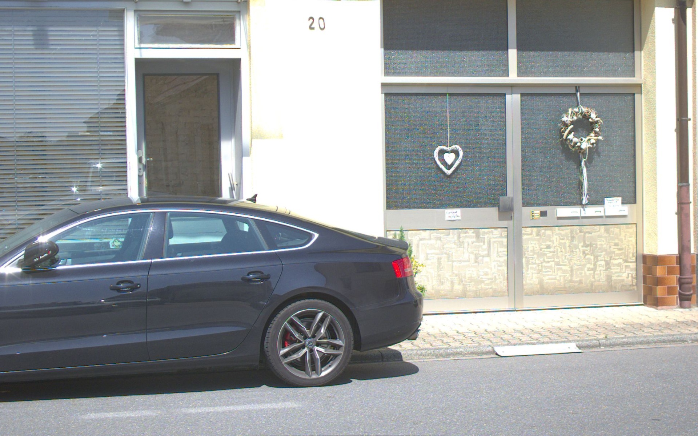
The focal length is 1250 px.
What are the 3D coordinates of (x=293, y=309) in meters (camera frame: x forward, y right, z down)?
(8.91, -0.38, 0.68)

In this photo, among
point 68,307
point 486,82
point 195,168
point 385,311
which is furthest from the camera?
point 195,168

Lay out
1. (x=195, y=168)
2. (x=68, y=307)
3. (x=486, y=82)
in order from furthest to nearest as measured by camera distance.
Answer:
(x=195, y=168) > (x=486, y=82) > (x=68, y=307)

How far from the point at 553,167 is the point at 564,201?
0.36 m

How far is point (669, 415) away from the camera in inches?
304

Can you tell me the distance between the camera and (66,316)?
8415mm

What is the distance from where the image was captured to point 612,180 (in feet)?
42.3

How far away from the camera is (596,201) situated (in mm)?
12815

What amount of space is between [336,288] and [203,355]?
106 cm

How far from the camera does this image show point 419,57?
12.4m

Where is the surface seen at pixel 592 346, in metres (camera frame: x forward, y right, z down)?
(11.14, 2.20, 1.18)

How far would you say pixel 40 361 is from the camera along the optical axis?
8383mm

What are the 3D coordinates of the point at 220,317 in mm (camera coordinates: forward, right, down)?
(8768, -887, 725)

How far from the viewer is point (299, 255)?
9099 mm

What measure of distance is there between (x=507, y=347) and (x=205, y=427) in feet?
13.6

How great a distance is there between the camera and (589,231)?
1287 centimetres

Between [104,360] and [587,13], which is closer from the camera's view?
[104,360]

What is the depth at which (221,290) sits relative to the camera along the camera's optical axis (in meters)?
8.74

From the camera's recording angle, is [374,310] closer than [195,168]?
Yes

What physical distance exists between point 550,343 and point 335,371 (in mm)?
2975

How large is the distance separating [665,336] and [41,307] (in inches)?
232

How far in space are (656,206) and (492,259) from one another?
6.11 ft
